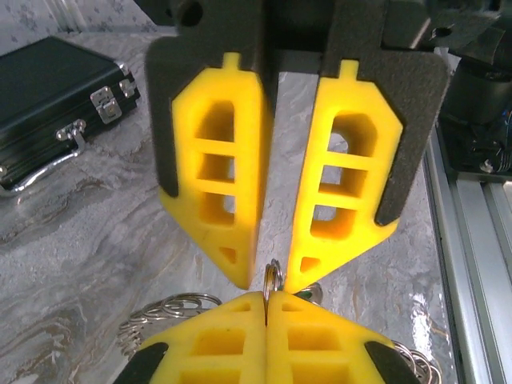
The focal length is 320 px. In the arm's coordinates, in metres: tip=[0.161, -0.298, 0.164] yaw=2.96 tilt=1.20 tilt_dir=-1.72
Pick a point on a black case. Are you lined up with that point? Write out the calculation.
Black case: at (62, 91)
Going straight down, the gripper lands: below the image
Gap right in the image ≈ -0.236 m
Gap up in the image ≈ 0.287 m
Image right, in the arm's axes = (cos(yaw), sin(yaw)) = (cos(2.96), sin(2.96)) = (-0.984, 0.181)
Image up, in the arm's axes = (-sin(yaw), cos(yaw)) = (-0.181, -0.984)
Move = gap right * image right + gap up * image up = -0.236 * (-0.984, 0.181) + 0.287 * (-0.181, -0.984) = (0.180, -0.325) m
New position = tip + move = (0.161, -0.298) + (0.180, -0.325) = (0.341, -0.623) m
Length of the move = sqrt(0.180^2 + (-0.325)^2) = 0.372 m
Lined up (within 0.02 m)? 0.372 >= 0.02, so no
